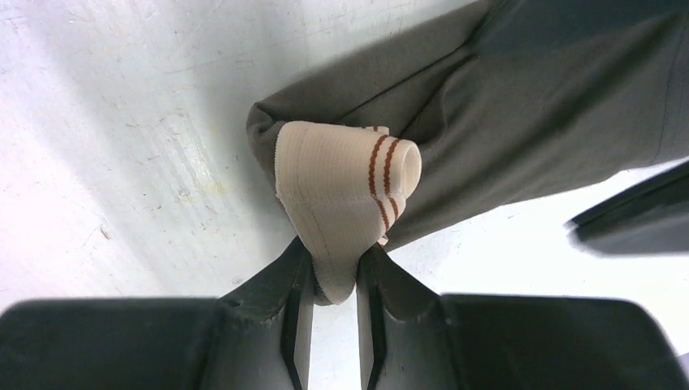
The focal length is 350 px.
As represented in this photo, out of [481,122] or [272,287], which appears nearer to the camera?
[272,287]

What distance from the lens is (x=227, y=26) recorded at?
0.321 feet

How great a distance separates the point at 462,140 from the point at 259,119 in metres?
0.076

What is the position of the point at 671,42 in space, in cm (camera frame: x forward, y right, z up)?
(12.7, 12.0, 5.5)

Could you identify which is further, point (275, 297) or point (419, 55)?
point (419, 55)

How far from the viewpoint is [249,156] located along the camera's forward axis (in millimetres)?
124

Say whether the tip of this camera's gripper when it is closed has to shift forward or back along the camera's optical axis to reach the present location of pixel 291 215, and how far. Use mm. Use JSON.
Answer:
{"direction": "back", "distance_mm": 46}

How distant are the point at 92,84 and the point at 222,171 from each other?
0.148 ft

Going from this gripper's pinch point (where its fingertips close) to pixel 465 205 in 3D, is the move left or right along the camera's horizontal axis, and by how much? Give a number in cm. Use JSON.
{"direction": "right", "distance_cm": 5.9}

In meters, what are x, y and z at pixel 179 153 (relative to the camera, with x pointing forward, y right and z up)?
(0.117, -0.054, 0.014)

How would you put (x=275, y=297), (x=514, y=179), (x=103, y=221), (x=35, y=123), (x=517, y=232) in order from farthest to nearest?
(x=517, y=232), (x=514, y=179), (x=103, y=221), (x=35, y=123), (x=275, y=297)

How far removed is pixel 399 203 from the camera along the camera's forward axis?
0.104 meters

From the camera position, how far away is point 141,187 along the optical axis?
121mm

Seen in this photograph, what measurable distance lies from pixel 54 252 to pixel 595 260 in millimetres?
300

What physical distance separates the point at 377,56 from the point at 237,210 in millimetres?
76

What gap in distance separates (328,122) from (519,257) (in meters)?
0.157

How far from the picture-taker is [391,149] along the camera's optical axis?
0.300ft

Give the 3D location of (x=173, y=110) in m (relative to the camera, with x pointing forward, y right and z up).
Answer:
(0.108, -0.052, 0.026)

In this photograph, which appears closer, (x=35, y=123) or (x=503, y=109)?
(x=35, y=123)

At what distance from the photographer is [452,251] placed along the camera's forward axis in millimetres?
190

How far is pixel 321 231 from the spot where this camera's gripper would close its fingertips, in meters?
0.042

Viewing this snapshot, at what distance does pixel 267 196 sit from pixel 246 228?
0.018 metres

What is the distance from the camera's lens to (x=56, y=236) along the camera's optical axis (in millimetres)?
124

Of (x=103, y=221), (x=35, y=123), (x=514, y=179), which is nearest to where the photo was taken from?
(x=35, y=123)

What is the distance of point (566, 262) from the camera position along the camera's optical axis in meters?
0.229

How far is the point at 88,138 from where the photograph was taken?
0.107 metres

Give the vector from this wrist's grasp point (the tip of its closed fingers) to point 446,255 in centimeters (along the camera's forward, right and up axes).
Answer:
(4.1, 6.0, -1.5)
